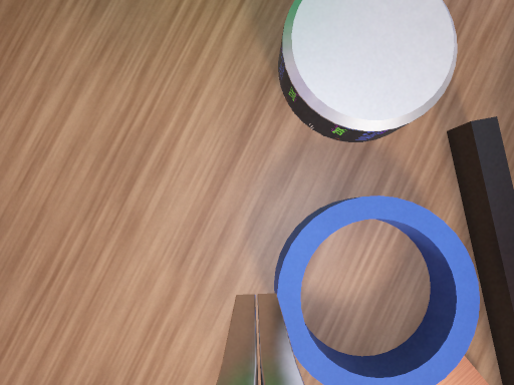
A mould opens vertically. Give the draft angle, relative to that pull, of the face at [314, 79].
90 deg.
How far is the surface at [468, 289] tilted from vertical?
90 deg.
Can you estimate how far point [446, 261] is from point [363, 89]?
9.3 cm.
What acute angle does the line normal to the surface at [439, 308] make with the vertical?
90 deg.
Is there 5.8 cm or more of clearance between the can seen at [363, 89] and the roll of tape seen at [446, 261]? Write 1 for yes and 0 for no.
0
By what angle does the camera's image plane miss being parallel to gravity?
87 deg.
